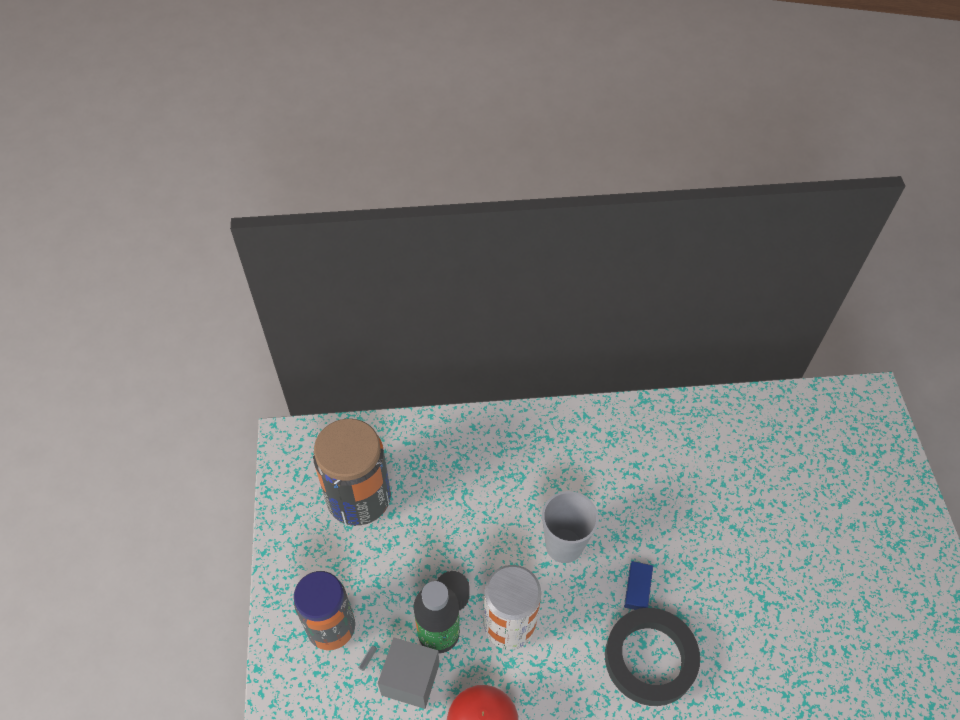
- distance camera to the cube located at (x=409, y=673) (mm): 1091
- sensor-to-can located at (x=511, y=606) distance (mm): 1068
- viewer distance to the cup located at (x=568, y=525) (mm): 1240
